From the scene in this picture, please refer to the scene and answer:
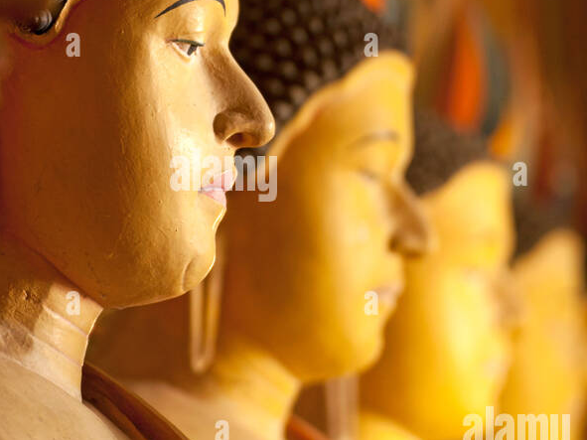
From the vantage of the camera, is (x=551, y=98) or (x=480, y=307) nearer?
(x=480, y=307)

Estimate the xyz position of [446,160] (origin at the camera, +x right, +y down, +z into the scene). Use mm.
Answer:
(230, -90, 2668)

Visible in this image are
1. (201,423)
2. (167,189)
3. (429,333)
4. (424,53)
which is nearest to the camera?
(167,189)

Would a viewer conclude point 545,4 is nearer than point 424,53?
No

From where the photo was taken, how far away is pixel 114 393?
65.2 inches

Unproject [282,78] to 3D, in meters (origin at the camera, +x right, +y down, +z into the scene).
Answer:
(-0.01, -0.17, 2.07)

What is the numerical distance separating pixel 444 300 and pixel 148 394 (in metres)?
0.69

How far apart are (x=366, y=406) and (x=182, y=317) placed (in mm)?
607

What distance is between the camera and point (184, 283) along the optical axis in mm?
1565

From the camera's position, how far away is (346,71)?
2.13 m

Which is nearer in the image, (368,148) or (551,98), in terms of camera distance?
(368,148)

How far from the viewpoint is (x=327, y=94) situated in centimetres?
211

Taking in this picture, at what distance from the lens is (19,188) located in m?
1.53

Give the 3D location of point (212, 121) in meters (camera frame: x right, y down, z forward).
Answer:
(-0.07, -0.09, 1.57)

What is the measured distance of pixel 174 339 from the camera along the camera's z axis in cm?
201

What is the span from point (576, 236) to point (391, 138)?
1998mm

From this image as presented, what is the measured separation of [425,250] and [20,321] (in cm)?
73

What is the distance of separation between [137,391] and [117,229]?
1.56 feet

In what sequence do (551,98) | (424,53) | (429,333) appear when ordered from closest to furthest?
(429,333) → (424,53) → (551,98)

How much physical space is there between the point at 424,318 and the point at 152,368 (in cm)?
61

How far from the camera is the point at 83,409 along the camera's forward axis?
1532 mm

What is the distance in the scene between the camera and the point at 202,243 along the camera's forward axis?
156cm

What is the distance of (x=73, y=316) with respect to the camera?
1.57 m
